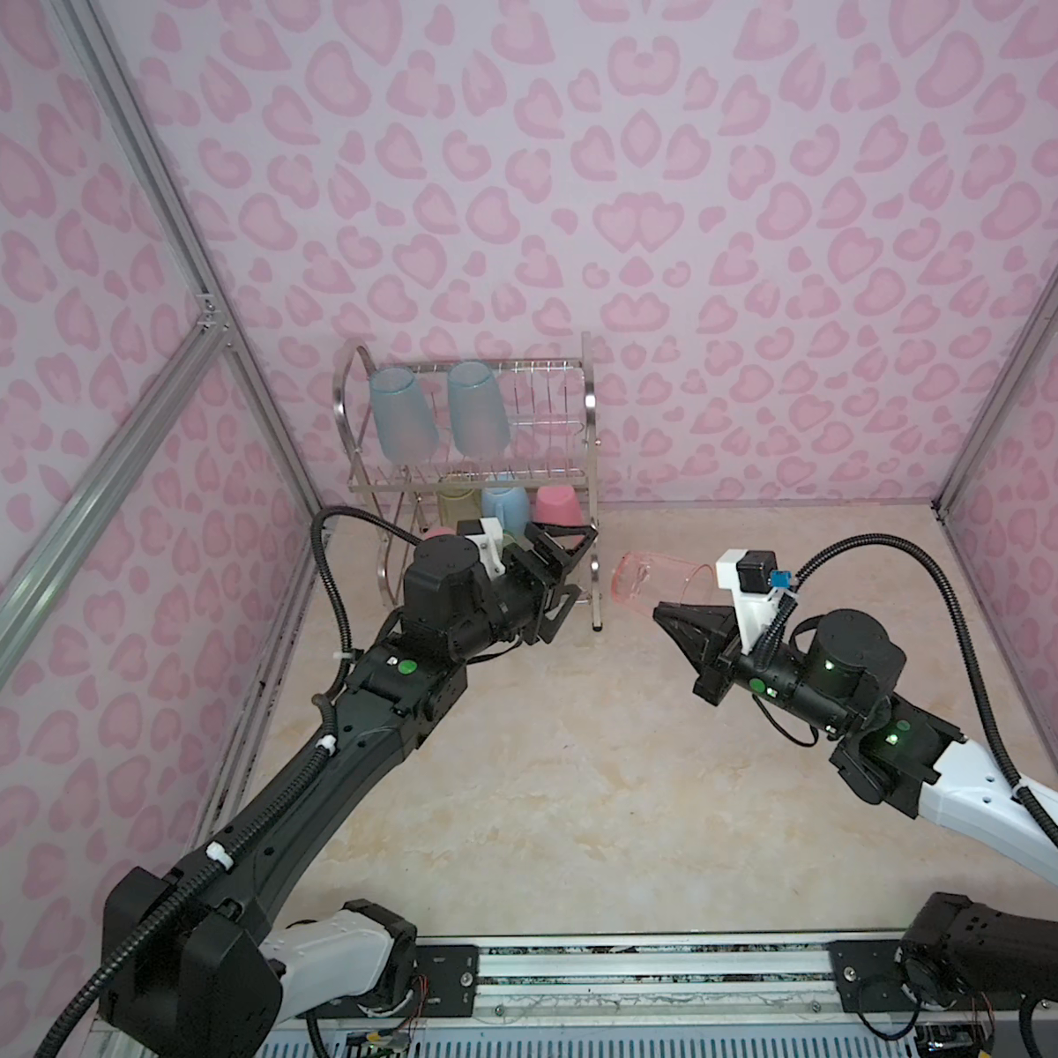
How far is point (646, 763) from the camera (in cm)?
91.7
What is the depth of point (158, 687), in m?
0.844
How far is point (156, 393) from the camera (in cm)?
81.3
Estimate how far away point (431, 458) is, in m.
0.913
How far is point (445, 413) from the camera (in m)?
0.881
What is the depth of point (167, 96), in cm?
76.2
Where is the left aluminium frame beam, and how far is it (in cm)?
(210, 331), 90.7 cm
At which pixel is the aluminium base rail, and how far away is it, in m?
(548, 988), 0.751 m
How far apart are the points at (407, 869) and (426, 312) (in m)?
0.770
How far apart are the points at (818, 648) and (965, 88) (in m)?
0.716
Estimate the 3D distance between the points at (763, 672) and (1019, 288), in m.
0.759
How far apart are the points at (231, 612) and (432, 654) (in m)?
0.593
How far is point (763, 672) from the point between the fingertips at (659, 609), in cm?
12.6
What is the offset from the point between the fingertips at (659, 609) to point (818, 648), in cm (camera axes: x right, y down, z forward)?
11.8, 2.2, -13.8
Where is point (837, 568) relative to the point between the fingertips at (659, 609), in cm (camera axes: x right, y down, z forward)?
14.4, -4.3, -10.8
